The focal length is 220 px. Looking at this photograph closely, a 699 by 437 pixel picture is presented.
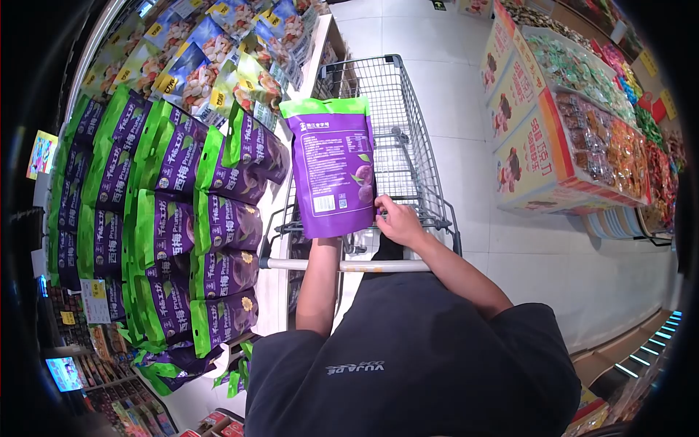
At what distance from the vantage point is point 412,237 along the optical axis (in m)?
0.45

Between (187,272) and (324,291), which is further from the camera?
(187,272)

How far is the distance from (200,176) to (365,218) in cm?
46.3

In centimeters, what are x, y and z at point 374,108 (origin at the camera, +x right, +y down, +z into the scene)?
(11.2, -57.1, 101.5)

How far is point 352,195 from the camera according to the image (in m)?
0.43

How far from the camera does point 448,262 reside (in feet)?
1.36

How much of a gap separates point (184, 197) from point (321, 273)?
44.6cm

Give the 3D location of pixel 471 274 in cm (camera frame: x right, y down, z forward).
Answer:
(23.7, 10.3, 39.0)

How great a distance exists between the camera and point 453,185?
4.695ft

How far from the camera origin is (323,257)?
479mm

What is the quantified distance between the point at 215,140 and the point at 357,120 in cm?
41.7

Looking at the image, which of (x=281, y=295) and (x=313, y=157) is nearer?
(x=313, y=157)

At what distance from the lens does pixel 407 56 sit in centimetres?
150.5

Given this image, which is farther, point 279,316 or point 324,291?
point 279,316

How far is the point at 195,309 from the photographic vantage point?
46.7 cm

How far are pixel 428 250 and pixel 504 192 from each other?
1.09 metres

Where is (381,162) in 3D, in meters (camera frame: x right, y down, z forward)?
(0.139, -0.276, 1.008)

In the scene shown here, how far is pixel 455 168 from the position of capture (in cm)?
143.1

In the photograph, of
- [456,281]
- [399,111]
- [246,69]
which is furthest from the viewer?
[399,111]

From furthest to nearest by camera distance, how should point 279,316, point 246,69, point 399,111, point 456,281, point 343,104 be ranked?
point 399,111
point 279,316
point 246,69
point 343,104
point 456,281

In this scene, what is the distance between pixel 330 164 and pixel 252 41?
0.66m

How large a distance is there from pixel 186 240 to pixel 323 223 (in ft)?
1.31

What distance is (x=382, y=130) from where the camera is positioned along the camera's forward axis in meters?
1.01
